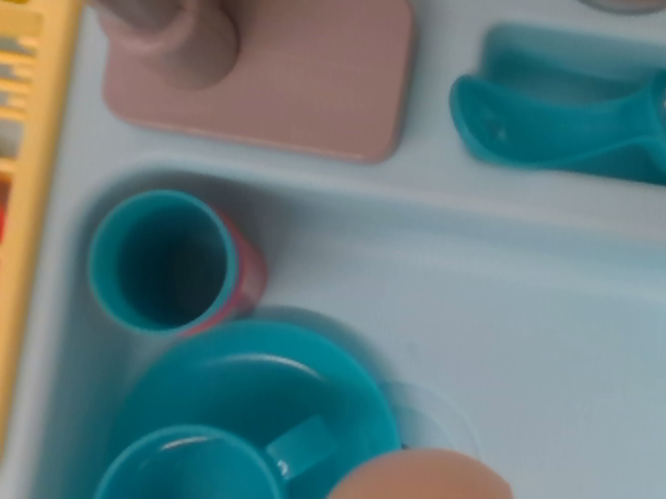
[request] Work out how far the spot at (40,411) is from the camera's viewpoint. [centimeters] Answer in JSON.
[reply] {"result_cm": 35.9}
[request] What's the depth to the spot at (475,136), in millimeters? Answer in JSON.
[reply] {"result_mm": 327}
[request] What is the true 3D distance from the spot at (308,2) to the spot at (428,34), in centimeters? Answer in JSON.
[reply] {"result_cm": 3.6}
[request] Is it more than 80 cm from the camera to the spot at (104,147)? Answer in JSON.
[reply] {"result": false}
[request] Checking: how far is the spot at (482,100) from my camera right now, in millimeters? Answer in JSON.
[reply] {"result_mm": 336}
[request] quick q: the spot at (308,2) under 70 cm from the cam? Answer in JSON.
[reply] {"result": true}
